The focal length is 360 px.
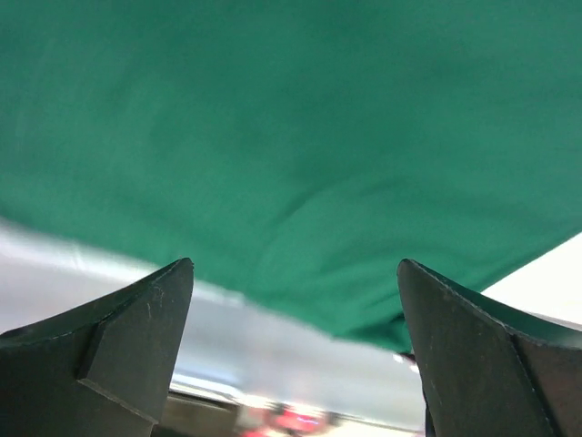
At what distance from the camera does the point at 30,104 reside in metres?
0.217

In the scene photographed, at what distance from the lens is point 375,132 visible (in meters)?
0.210

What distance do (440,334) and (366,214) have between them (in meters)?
0.164

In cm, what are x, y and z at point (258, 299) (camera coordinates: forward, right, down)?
(38.8, -4.3, 8.2)

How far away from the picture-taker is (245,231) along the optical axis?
29.7cm

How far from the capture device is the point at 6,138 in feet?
0.792

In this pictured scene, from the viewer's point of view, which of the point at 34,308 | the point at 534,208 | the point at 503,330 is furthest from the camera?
the point at 34,308

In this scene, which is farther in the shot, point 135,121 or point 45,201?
point 45,201

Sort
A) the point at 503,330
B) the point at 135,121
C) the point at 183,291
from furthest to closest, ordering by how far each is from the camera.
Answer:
the point at 135,121 → the point at 183,291 → the point at 503,330

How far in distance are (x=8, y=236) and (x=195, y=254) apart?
18.7 centimetres

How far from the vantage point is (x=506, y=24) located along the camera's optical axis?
15.9 cm

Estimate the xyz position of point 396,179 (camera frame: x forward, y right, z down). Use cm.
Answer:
(23.7, 6.5, -2.9)

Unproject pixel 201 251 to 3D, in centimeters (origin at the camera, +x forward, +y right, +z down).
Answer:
(32.8, -8.9, 2.5)

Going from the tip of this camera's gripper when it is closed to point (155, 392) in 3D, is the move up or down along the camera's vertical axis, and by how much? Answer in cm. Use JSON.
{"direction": "down", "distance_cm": 3.5}

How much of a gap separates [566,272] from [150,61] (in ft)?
1.166

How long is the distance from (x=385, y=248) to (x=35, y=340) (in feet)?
0.857

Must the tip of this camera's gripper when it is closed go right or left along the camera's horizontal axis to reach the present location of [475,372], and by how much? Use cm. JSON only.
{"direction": "right", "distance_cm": 4.4}

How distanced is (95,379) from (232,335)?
0.424 meters

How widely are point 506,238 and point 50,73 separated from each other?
32.2 centimetres

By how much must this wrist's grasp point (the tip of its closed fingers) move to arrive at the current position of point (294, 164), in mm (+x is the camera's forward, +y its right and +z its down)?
(85, -1, -57)

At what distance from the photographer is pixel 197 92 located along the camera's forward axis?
201 millimetres

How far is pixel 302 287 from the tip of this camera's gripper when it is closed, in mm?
211

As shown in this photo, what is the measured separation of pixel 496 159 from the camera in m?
0.216

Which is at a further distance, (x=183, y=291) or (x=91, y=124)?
(x=91, y=124)

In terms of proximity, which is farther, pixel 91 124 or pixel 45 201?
pixel 45 201

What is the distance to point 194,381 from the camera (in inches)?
25.91

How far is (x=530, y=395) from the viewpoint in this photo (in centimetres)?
6.5
